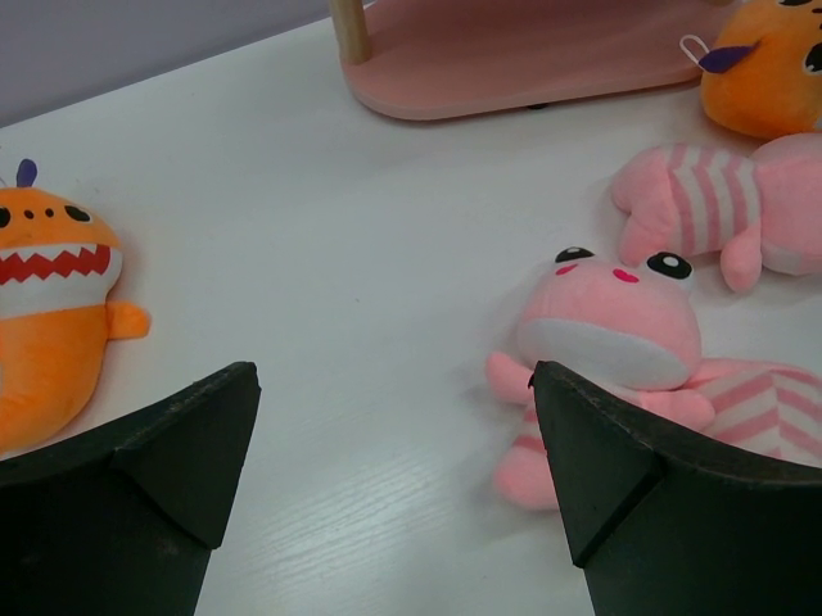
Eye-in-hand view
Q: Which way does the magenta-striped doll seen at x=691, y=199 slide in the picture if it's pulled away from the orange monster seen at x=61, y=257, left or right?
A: right
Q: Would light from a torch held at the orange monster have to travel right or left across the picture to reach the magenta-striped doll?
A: right
